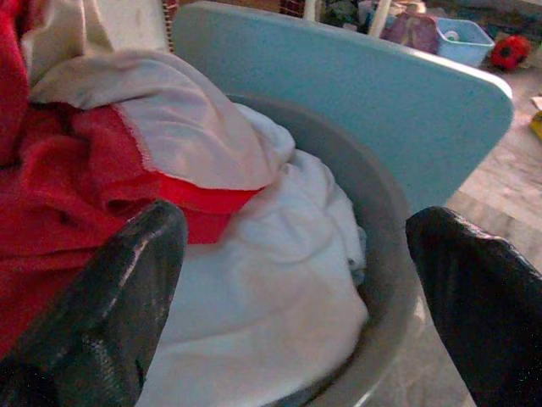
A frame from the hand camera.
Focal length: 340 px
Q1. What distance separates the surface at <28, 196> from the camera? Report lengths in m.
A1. 0.167

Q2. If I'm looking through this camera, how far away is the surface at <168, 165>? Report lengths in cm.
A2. 19.9

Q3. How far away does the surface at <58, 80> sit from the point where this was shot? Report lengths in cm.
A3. 22.6

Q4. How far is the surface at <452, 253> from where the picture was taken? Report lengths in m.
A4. 0.080

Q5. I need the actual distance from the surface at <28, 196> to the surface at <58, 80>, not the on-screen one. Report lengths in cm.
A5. 10.0

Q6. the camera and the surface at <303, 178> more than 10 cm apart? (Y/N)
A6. Y

